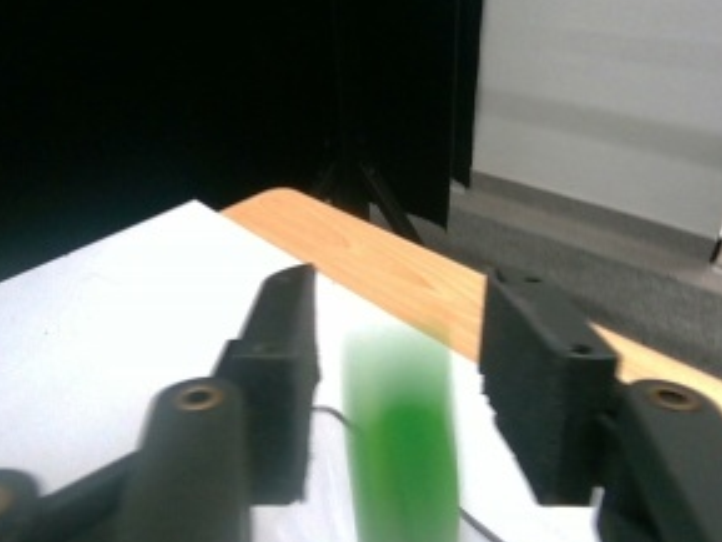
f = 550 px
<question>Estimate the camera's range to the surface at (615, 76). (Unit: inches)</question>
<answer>It's about 60.3 in away.</answer>
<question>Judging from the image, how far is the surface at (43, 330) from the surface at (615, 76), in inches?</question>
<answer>Approximately 63.1 in.</answer>
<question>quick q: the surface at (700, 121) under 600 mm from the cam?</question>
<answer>no</answer>
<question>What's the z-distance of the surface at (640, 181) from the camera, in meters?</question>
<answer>It's 1.621 m away.</answer>
